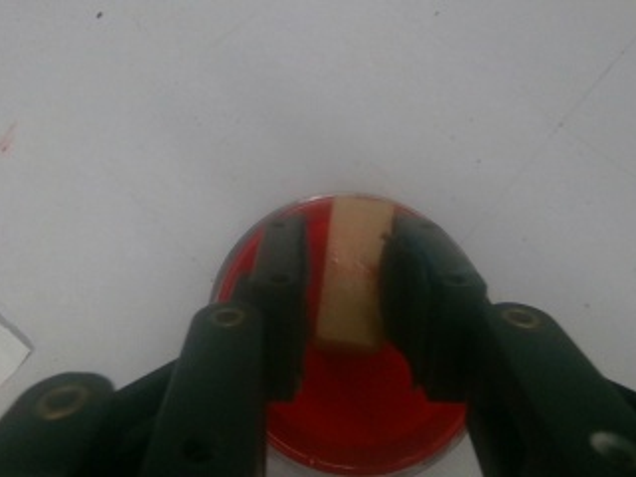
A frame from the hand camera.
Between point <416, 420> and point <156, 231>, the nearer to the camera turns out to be point <416, 420>.
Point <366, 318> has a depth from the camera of 0.09 m.
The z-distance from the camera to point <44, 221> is 0.14 m.
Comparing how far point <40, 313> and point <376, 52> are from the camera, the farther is point <376, 52>.
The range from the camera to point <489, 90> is 0.17 m.
